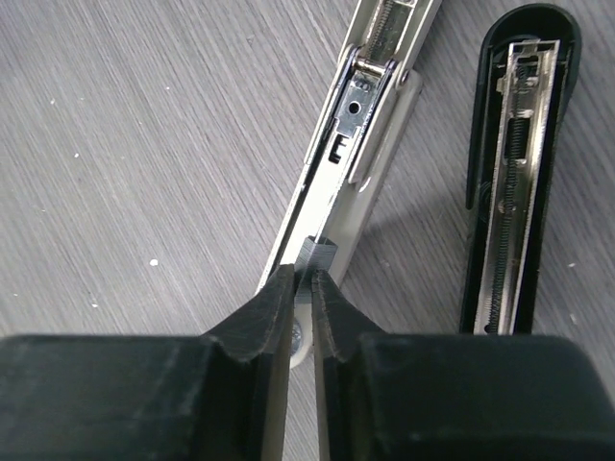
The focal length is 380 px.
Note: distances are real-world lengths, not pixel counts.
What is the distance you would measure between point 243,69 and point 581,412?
0.179m

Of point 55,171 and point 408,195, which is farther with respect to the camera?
point 55,171

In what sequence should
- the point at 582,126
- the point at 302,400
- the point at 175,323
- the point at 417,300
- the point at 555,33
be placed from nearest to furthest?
the point at 555,33, the point at 582,126, the point at 417,300, the point at 302,400, the point at 175,323

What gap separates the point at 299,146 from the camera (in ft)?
0.567

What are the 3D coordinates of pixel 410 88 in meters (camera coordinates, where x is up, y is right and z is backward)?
(0.052, 0.037, -0.137)

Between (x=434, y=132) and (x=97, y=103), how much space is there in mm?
182

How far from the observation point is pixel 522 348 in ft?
0.109

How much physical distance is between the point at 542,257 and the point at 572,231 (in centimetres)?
1.4

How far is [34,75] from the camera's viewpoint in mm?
223

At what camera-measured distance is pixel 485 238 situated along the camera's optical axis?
0.128 m

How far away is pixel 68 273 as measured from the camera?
0.244 metres

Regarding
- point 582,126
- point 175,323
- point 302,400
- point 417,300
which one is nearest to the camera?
point 582,126

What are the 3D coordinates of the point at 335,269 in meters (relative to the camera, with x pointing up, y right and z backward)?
(-0.016, 0.011, -0.155)

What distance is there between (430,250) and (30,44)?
25.3cm

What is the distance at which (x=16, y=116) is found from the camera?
235 millimetres

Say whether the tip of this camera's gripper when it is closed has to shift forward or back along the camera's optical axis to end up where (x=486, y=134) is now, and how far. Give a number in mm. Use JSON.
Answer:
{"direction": "back", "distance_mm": 27}

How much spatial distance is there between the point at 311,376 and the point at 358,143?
123mm

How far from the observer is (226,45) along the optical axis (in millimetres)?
176

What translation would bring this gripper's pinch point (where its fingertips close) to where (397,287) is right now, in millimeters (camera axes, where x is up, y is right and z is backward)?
(-8, 42, -19)

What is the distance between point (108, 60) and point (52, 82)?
0.045 m

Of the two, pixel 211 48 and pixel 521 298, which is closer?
pixel 521 298

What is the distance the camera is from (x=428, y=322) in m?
0.166

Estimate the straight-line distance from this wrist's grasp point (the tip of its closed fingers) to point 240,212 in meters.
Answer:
0.058

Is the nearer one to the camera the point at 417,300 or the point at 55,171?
the point at 417,300

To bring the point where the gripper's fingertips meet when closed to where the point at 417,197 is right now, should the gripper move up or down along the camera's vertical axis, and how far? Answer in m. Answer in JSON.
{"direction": "up", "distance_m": 0.032}

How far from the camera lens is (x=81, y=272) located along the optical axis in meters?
0.240

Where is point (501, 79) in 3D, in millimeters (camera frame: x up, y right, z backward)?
(48, 61, -118)
